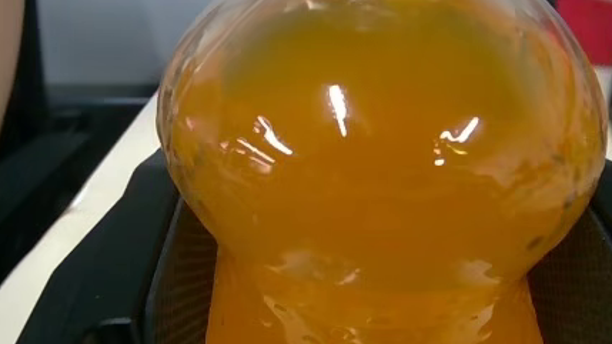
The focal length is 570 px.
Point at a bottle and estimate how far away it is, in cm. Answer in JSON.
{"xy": [320, 179], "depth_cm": 6.2}
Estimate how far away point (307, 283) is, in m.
0.069
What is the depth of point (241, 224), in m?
0.066
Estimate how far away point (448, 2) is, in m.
0.066
